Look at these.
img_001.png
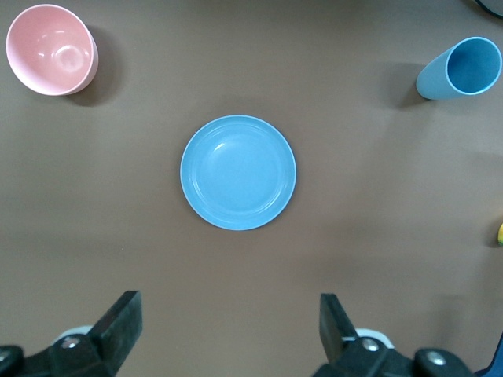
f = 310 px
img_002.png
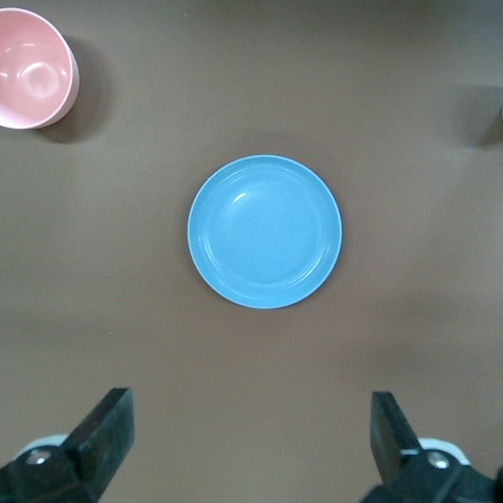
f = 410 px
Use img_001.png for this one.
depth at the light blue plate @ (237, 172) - 54.5 centimeters.
